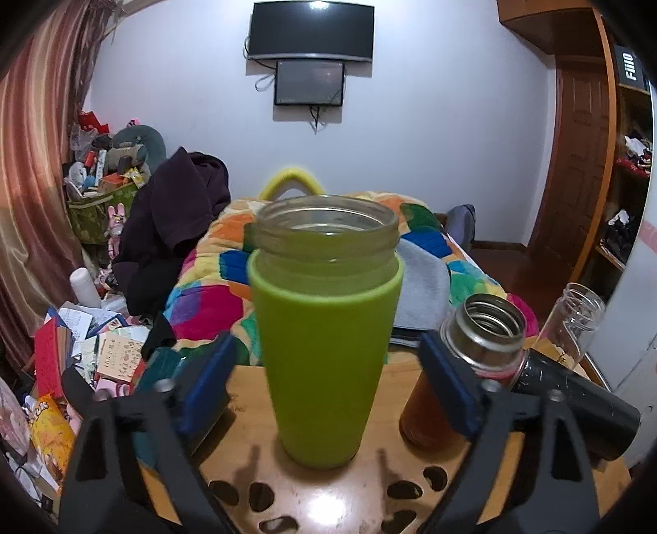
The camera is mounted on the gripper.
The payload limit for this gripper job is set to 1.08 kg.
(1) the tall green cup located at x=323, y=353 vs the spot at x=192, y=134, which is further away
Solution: The spot at x=192, y=134
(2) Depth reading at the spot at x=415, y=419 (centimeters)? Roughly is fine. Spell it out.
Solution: Fifteen centimetres
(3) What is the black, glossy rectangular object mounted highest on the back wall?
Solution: It is a flat-screen television.
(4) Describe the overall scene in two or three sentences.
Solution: A gripper's dark jaws reach over a small wooden table holding several drink containers in what looks like a bedroom. Behind it is a bed with a colourful patchwork-style cover, with a cluttered pile of books, papers and bags to the left. A screen is mounted on the pale back wall, and a wooden door and shelves stand on the right.
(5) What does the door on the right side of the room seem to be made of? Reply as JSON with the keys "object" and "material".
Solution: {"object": "door", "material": "wood"}
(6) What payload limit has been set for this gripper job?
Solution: The payload limit is set to 1.08 kg.
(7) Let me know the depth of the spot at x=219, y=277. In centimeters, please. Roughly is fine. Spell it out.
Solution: Fifty-two centimetres
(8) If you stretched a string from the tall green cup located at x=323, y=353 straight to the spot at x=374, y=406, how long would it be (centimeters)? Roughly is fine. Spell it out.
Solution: Sixteen centimetres
